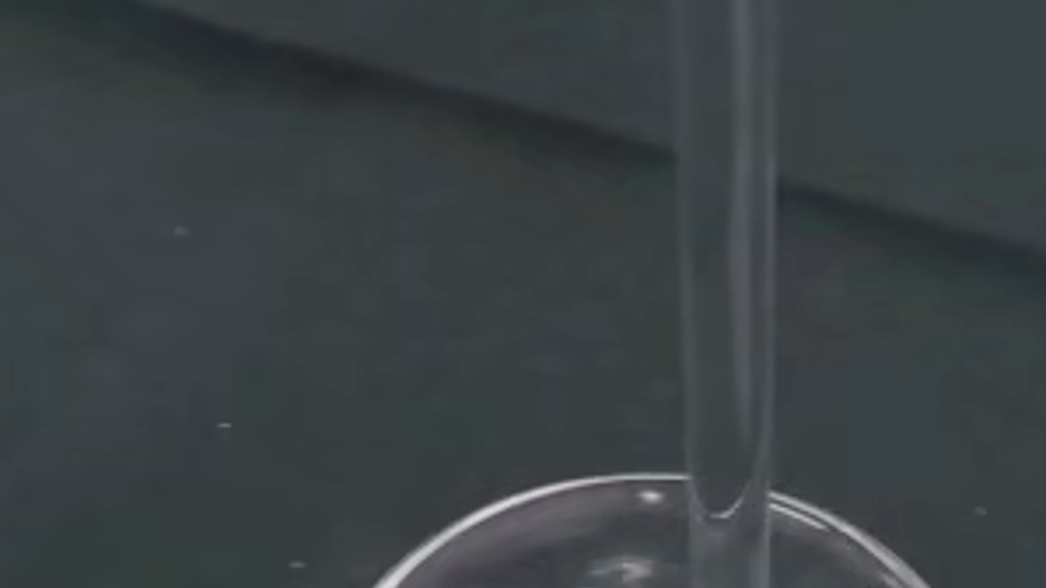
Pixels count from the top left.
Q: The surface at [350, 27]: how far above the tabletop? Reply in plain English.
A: Its height is 0.0cm.
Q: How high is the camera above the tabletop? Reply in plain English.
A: The camera is at 27.3cm.
